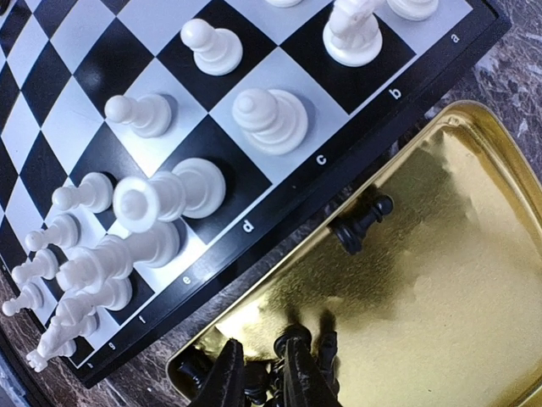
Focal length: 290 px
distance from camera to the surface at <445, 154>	91 millimetres
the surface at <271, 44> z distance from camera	83 millimetres
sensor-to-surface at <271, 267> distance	110 millimetres
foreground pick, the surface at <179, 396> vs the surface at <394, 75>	the surface at <394, 75>
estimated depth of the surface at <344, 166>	85 millimetres
